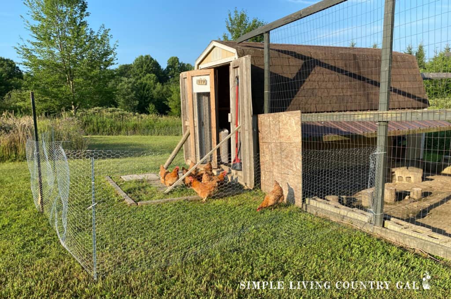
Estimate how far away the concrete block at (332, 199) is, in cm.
519.1
